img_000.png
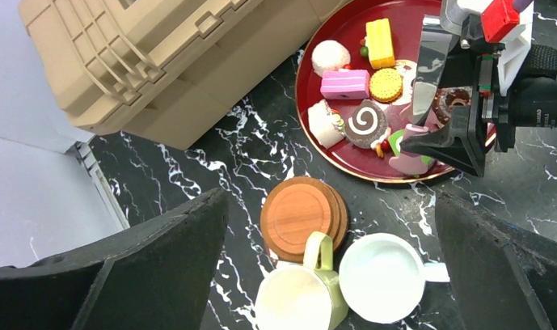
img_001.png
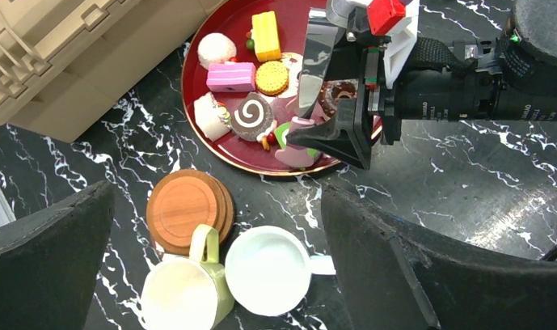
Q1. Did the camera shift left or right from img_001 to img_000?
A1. left

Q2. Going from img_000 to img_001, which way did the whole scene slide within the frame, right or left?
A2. left

